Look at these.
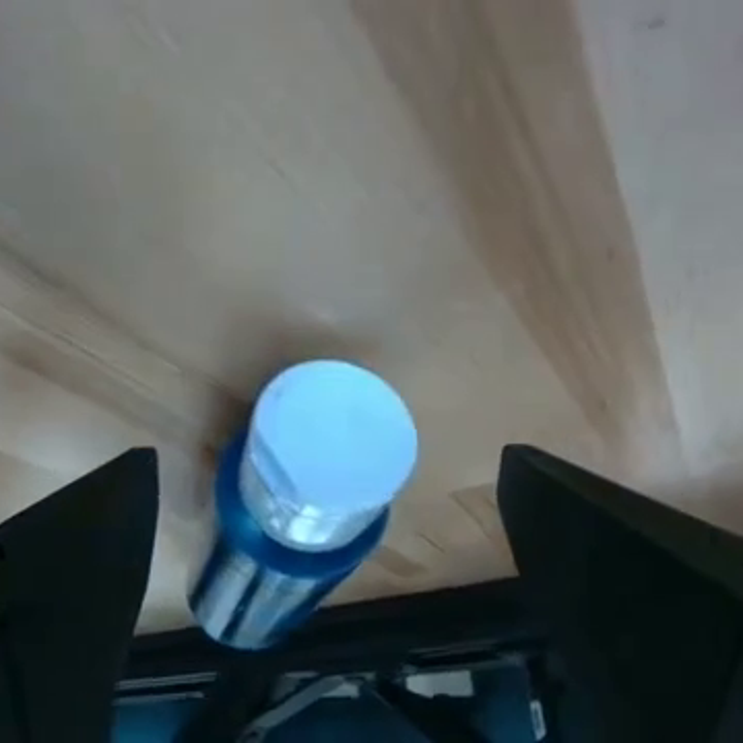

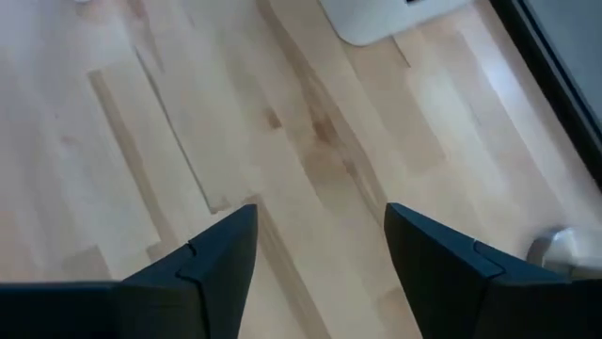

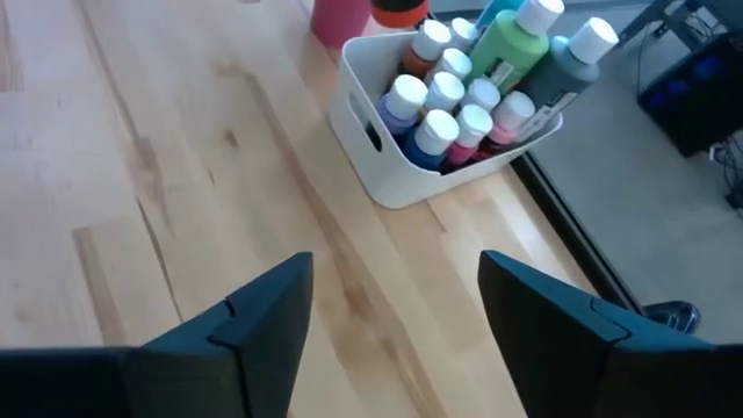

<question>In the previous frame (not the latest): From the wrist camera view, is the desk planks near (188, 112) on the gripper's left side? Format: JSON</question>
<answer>{"value": true}</answer>
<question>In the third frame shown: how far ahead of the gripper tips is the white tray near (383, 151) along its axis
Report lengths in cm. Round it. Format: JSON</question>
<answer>{"value_cm": 20}</answer>
